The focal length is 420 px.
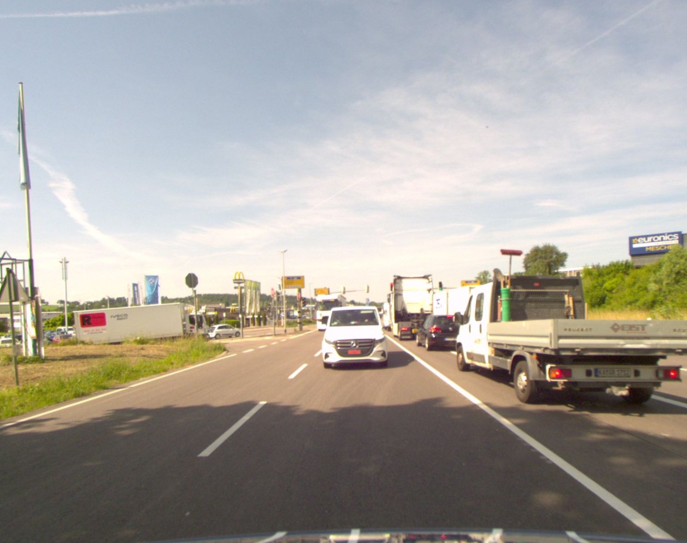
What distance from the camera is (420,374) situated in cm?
1116

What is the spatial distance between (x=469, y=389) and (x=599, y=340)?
3.69m

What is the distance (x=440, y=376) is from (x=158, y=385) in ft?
24.5

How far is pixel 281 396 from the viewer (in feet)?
28.8

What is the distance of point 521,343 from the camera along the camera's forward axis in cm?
659

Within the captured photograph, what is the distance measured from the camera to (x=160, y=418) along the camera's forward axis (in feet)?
23.8

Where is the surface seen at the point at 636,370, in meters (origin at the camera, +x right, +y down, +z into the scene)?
(4.37, 1.49, 6.00)

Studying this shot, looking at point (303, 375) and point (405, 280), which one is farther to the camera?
point (405, 280)

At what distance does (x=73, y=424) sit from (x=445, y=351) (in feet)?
44.2

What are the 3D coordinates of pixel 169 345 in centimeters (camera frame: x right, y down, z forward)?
(-1042, 457, 2525)

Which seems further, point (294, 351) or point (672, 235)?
point (672, 235)

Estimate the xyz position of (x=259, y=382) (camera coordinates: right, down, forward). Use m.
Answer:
(-2.21, 2.95, 10.90)

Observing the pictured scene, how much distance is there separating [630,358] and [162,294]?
190 ft

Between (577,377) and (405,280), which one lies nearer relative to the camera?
(577,377)

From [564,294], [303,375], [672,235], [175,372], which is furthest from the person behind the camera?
[672,235]

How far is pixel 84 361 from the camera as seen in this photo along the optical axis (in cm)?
1801

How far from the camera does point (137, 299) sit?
64.7 m

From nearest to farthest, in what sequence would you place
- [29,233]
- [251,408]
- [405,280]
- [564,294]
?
[251,408] < [564,294] < [29,233] < [405,280]

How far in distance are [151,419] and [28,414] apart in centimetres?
280

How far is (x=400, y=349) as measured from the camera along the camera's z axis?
1867cm

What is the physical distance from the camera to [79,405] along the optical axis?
885 centimetres

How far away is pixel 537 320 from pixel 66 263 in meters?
67.9

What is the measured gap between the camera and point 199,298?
1046 inches
